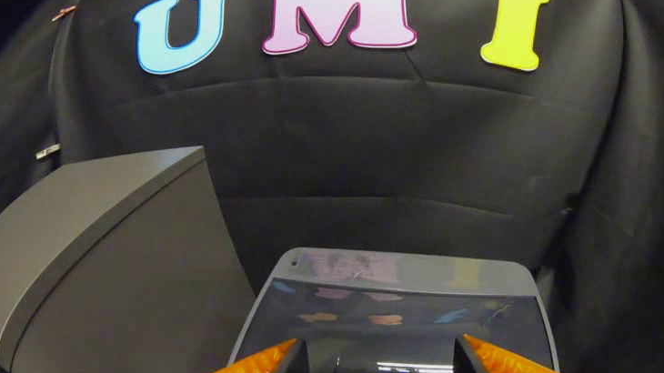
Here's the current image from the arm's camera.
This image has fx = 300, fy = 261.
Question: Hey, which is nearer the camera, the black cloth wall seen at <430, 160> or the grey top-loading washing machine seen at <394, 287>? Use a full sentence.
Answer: Out of the black cloth wall seen at <430, 160> and the grey top-loading washing machine seen at <394, 287>, closest to the camera is the grey top-loading washing machine.

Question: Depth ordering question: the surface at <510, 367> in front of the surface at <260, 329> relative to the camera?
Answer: Yes.

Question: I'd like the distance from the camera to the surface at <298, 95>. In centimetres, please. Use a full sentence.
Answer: The range from the camera to the surface at <298, 95> is 67.7 centimetres.

